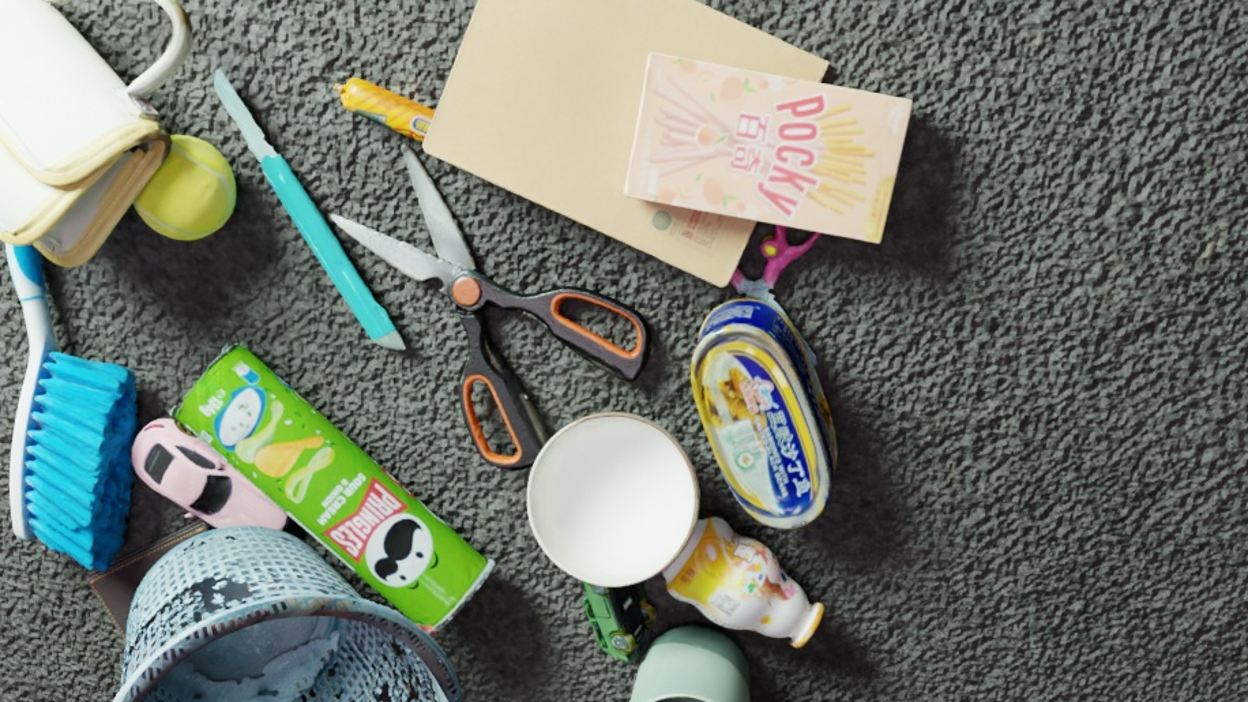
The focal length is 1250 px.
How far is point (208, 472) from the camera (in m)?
0.883
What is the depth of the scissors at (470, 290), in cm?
82.8
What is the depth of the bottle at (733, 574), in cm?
85.4
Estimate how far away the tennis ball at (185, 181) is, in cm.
80.1
